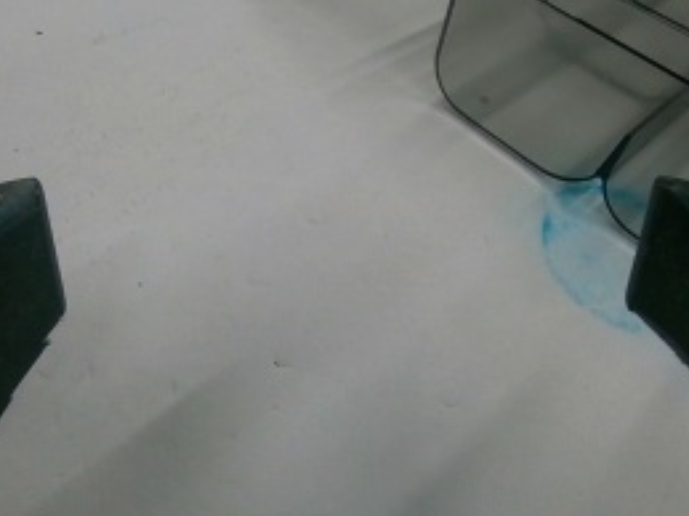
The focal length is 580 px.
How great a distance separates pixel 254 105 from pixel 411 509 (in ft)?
0.39

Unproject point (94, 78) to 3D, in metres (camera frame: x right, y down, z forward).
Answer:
(-0.076, -0.054, 0.169)

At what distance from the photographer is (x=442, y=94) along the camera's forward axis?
182 mm

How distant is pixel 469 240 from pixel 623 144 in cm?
4.5

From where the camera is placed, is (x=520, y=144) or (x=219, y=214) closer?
(x=219, y=214)

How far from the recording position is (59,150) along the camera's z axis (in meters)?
0.15

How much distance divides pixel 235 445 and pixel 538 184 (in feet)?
0.37

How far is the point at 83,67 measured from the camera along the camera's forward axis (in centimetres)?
17.1

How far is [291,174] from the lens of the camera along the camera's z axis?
0.16 metres

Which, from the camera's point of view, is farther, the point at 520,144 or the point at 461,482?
the point at 520,144

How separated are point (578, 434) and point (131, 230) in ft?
0.37

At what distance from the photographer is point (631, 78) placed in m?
0.14

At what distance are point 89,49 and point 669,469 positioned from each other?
0.19 metres

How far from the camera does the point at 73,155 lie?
150 mm

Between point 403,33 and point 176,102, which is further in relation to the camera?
point 403,33

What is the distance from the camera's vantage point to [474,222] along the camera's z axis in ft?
0.52

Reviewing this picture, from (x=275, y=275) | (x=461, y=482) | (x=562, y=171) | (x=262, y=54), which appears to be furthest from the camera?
(x=262, y=54)

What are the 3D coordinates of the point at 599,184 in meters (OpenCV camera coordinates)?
(0.075, -0.022, 0.173)

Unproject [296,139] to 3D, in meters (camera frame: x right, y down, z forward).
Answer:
(-0.014, -0.034, 0.165)

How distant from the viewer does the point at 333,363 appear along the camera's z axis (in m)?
0.13

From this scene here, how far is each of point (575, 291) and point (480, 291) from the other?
0.03 m

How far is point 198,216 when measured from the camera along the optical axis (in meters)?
0.14

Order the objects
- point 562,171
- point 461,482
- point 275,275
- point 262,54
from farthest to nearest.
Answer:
point 262,54
point 562,171
point 275,275
point 461,482
